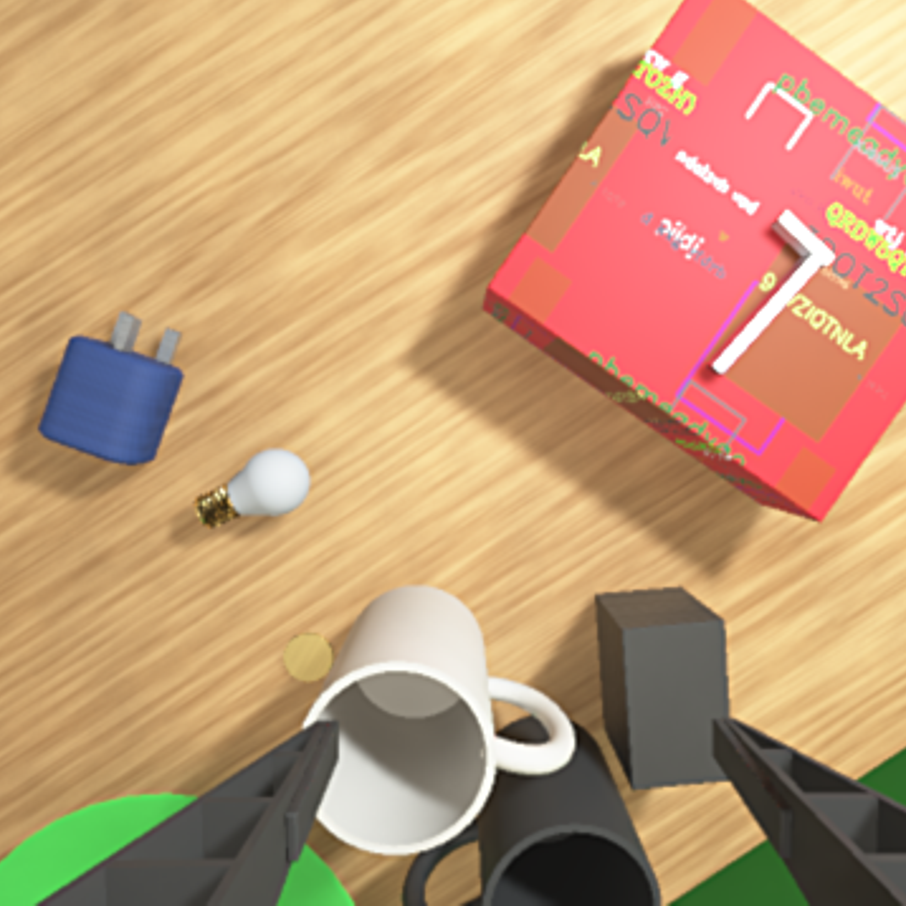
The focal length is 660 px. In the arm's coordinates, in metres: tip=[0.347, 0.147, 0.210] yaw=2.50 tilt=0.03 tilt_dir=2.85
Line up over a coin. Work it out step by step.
Coin: at (310, 656)
Going straight down, the gripper lands at: (488, 558)
Error right in the picture ≈ -0.088 m
Error up in the picture ≈ -0.049 m
Picture right, in the arm's axes = (cos(yaw), sin(yaw)) = (cos(2.50), sin(2.50)) = (-0.801, 0.598)
Picture up, in the arm's axes = (-sin(yaw), cos(yaw)) = (-0.598, -0.801)
Move = error right × picture right + error up × picture up = -0.088 × (-0.801, 0.598) + (-0.049) × (-0.598, -0.801) = (0.100, -0.013) m
Goal = tip + move = (0.347, 0.147) + (0.100, -0.013) = (0.447, 0.134) m
Length of the move = √(0.100² + (-0.013)²) = 0.101 m
Lined up already (within 0.02 m)? 0.101 ≥ 0.02, so no
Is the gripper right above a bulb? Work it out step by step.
Bulb: at (256, 489)
Going straight down, the gripper lands at: (488, 558)
Error right in the picture ≈ -0.105 m
Error up in the picture ≈ 0.038 m
Picture right, in the arm's axes = (cos(yaw), sin(yaw)) = (cos(2.50), sin(2.50)) = (-0.801, 0.598)
Picture up, in the arm's axes = (-sin(yaw), cos(yaw)) = (-0.598, -0.801)
Move = error right × picture right + error up × picture up = -0.105 × (-0.801, 0.598) + 0.038 × (-0.598, -0.801) = (0.061, -0.093) m
Goal = tip + move = (0.347, 0.147) + (0.061, -0.093) = (0.408, 0.054) m
Length of the move = √(0.061² + (-0.093)²) = 0.111 m
Lined up (within 0.02 m)? 0.111 ≥ 0.02, so no
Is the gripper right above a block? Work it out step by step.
Block: at (661, 684)
Going straight down, the gripper lands at: (488, 558)
Error right in the picture ≈ 0.070 m
Error up in the picture ≈ -0.042 m
Picture right, in the arm's axes = (cos(yaw), sin(yaw)) = (cos(2.50), sin(2.50)) = (-0.801, 0.598)
Picture up, in the arm's axes = (-sin(yaw), cos(yaw)) = (-0.598, -0.801)
Move = error right × picture right + error up × picture up = 0.070 × (-0.801, 0.598) + (-0.042) × (-0.598, -0.801) = (-0.031, 0.076) m
Goal = tip + move = (0.347, 0.147) + (-0.031, 0.076) = (0.316, 0.223) m
Length of the move = √((-0.031)² + 0.076²) = 0.082 m
Lined up (within 0.02 m)? 0.082 ≥ 0.02, so no
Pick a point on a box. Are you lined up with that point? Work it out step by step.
Box: at (712, 251)
Going straight down, the gripper lands at: (488, 558)
Error right in the picture ≈ 0.088 m
Error up in the picture ≈ 0.137 m
Picture right, in the arm's axes = (cos(yaw), sin(yaw)) = (cos(2.50), sin(2.50)) = (-0.801, 0.598)
Picture up, in the arm's axes = (-sin(yaw), cos(yaw)) = (-0.598, -0.801)
Move = error right × picture right + error up × picture up = 0.088 × (-0.801, 0.598) + 0.137 × (-0.598, -0.801) = (-0.152, -0.057) m
Goal = tip + move = (0.347, 0.147) + (-0.152, -0.057) = (0.195, 0.090) m
Length of the move = √((-0.152)² + (-0.057)²) = 0.162 m
Lined up (within 0.02 m)? 0.162 ≥ 0.02, so no
